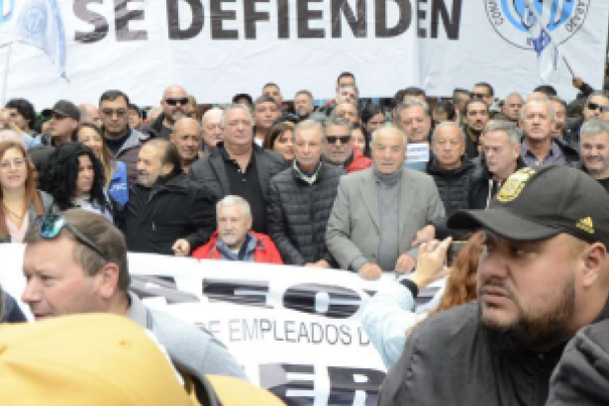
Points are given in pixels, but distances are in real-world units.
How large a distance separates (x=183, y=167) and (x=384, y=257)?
1759 millimetres

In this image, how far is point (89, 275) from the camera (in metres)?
3.00

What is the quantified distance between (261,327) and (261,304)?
8.1 inches

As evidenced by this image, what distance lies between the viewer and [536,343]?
1960 millimetres

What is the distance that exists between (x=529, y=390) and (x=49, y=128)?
21.9ft

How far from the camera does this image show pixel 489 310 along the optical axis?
1.97 metres

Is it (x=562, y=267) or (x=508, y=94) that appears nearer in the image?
(x=562, y=267)

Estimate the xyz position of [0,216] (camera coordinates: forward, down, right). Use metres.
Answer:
(5.54, 0.07, -1.72)

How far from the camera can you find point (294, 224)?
244 inches

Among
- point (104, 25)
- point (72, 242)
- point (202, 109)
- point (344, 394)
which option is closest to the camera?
point (72, 242)

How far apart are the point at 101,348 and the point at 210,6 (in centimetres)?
805

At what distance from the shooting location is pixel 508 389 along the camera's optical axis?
1961 millimetres

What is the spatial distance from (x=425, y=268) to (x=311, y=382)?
7.06 ft

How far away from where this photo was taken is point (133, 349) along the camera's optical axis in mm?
1217

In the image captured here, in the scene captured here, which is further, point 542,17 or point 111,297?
point 542,17

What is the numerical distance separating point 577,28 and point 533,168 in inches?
323

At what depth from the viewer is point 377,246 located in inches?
228

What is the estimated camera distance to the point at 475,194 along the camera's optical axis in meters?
6.37

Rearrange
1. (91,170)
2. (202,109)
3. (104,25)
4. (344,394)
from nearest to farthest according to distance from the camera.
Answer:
(344,394), (91,170), (104,25), (202,109)

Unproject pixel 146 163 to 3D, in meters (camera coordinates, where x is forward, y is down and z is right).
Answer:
(6.30, -0.26, -1.03)

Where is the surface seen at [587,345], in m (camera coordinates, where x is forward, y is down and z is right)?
(1.51, 0.23, 0.45)

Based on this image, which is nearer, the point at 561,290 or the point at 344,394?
the point at 561,290

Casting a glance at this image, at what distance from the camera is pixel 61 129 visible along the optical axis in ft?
24.8
